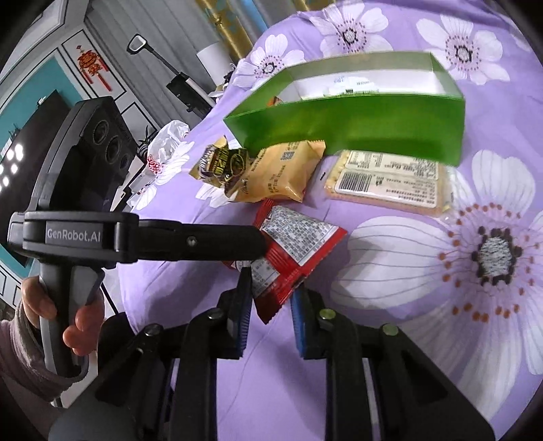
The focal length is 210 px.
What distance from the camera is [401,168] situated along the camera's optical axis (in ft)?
0.455

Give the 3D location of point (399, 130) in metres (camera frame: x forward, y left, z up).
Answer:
(0.140, -0.108, 0.078)

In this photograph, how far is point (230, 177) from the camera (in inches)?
9.04

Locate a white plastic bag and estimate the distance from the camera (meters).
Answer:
(166, 142), 0.724 meters

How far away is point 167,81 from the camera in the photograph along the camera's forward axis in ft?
4.311

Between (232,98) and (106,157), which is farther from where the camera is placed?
(232,98)

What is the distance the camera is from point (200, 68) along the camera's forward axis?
3.583 feet

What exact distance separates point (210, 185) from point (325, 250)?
0.712 ft

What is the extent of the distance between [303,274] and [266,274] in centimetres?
2.1

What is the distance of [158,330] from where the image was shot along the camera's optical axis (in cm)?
6.2

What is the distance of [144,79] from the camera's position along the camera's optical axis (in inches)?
53.78

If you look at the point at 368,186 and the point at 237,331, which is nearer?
the point at 237,331

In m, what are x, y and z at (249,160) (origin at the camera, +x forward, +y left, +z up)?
(0.270, 0.031, 0.082)

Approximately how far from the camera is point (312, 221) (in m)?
0.113

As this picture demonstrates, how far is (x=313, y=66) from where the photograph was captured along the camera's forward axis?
281 mm

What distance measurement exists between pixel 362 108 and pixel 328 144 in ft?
0.195

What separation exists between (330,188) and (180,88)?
1.347m

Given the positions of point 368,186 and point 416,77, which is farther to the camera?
point 416,77
